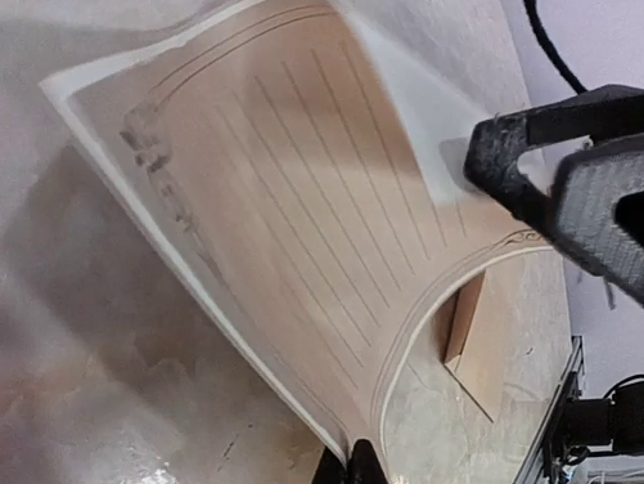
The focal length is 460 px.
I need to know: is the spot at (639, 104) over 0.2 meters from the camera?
no
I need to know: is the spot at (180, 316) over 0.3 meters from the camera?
no
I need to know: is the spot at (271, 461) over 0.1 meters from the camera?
yes
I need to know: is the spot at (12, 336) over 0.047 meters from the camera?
yes
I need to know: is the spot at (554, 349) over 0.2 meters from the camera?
yes
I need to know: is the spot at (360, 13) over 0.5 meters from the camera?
no
